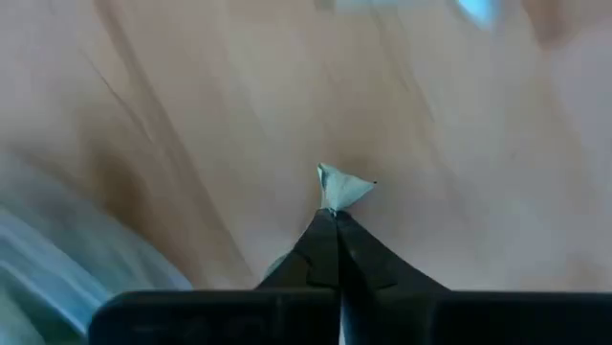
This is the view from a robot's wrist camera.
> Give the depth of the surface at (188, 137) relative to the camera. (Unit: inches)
The surface at (188, 137) sits about 4.4 in away.
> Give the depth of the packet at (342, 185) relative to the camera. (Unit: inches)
The packet at (342, 185) sits about 4.2 in away.
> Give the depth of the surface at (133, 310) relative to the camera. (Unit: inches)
The surface at (133, 310) sits about 1.4 in away.
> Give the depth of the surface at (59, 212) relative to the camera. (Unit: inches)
The surface at (59, 212) sits about 4.7 in away.
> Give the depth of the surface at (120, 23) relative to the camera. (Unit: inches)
The surface at (120, 23) sits about 4.4 in away.
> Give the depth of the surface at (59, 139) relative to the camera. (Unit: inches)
The surface at (59, 139) sits about 4.6 in away.
